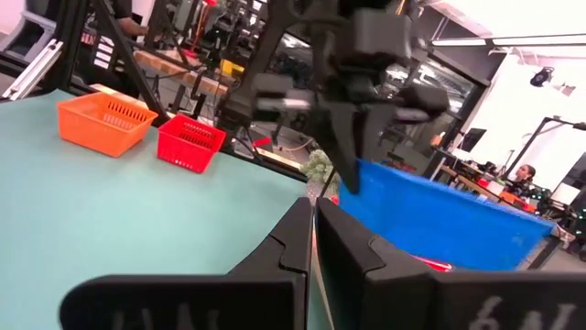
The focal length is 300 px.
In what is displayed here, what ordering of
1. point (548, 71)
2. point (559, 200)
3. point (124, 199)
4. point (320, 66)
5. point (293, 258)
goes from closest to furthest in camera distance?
point (293, 258) → point (320, 66) → point (124, 199) → point (559, 200) → point (548, 71)

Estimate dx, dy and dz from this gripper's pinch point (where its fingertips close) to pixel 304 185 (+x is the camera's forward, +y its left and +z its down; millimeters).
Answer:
(650, -24, 40)

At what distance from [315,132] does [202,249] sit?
0.210 meters

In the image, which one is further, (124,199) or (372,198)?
(124,199)

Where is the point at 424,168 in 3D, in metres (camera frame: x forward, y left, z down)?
(3.981, -1.785, 0.078)

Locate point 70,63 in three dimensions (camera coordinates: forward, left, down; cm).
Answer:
(60.5, 45.1, -20.1)

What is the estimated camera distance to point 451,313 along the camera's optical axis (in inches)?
1.37

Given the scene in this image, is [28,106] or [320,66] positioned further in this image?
[28,106]

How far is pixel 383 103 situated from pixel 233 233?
0.282 meters

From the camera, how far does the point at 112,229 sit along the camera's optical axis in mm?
332

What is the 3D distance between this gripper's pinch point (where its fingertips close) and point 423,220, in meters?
0.128

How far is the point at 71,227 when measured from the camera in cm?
30.9

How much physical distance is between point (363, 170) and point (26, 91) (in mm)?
622

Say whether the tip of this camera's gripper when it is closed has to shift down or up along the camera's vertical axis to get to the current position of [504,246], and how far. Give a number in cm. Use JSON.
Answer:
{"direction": "down", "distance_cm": 4.3}

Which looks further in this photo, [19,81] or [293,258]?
[19,81]

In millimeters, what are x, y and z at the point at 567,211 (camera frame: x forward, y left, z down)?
(2620, -2448, 434)

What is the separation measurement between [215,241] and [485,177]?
11.340ft

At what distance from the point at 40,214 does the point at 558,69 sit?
185.73 inches

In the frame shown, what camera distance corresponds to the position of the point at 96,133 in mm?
456

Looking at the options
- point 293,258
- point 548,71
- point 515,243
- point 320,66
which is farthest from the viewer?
point 548,71

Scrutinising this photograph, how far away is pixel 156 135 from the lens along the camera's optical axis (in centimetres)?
64.0

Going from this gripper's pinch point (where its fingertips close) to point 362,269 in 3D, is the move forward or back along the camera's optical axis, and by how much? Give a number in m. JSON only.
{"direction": "back", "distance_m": 0.050}

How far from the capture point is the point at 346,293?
2.75 inches

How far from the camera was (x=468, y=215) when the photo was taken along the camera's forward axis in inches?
8.20

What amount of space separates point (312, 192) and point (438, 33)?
13.026ft

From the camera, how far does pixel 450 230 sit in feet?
0.688

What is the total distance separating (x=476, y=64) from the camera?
3.771 meters
